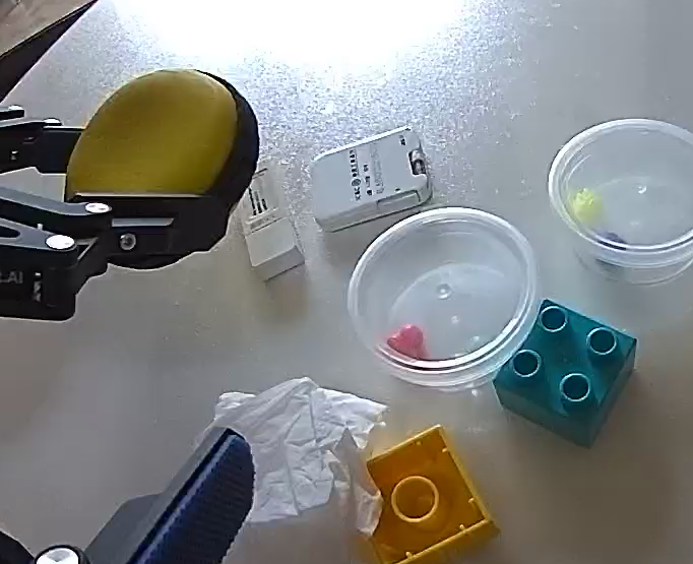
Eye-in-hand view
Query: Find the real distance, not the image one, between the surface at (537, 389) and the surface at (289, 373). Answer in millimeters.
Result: 91 millimetres
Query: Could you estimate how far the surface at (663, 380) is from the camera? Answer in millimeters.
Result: 172 millimetres
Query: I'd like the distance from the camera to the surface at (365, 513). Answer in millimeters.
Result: 156 millimetres
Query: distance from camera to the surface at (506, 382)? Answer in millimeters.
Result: 170 millimetres
